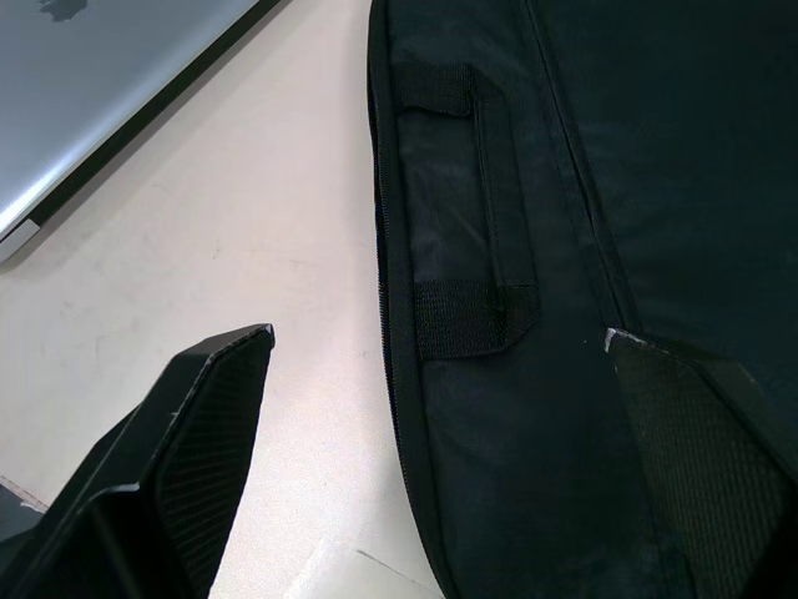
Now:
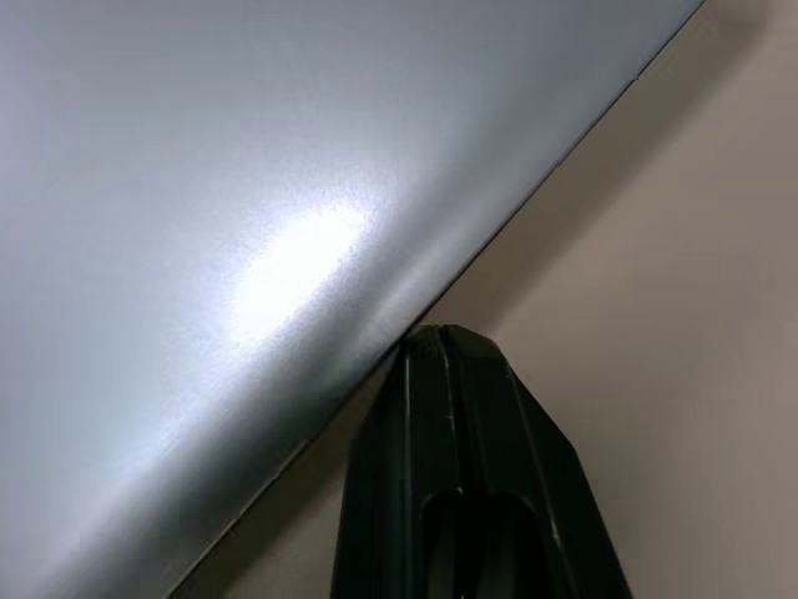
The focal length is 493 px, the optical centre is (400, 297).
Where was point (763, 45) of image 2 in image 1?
out of view
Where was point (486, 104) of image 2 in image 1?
out of view
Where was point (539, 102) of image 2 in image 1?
out of view
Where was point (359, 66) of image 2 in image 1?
out of view
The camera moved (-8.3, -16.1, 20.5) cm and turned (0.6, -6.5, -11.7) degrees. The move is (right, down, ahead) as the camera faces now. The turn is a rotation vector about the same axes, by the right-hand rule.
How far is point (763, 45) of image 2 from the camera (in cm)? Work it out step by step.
In image 1: out of view, so can't triangulate
Estimated depth ≈ 12.0 cm
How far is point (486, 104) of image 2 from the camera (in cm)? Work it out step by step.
In image 1: out of view, so can't triangulate
Estimated depth ≈ 8.6 cm
